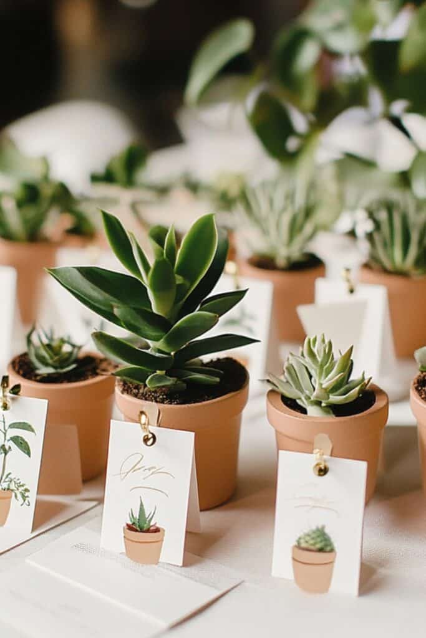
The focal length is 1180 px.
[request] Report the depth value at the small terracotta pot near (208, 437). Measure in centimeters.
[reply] 73.7 cm.
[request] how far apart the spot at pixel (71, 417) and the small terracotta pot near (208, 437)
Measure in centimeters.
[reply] 9.6 cm.
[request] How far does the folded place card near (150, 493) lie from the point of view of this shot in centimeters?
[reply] 70.5 cm.
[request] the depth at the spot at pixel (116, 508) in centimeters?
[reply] 71.1 cm.
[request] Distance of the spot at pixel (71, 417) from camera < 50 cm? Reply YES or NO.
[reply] NO.
